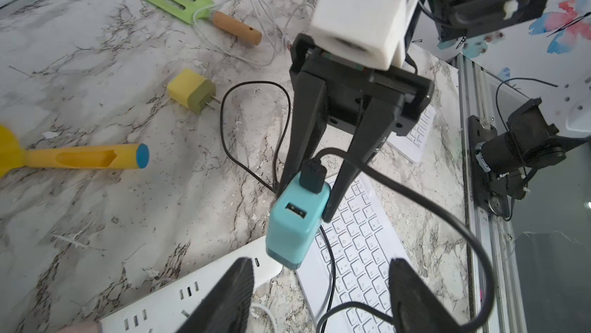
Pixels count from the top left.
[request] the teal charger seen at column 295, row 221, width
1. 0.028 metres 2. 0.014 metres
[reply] 1
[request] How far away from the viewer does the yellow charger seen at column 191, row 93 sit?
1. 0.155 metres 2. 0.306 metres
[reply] 2
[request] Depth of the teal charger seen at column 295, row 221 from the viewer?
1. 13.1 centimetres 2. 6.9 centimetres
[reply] 1
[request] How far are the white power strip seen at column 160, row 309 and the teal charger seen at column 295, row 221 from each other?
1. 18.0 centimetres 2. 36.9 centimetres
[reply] 1
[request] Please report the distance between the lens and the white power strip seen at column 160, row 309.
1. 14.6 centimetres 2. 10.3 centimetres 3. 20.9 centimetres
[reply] 3
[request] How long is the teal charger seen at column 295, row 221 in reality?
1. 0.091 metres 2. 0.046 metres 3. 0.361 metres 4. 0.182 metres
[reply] 2
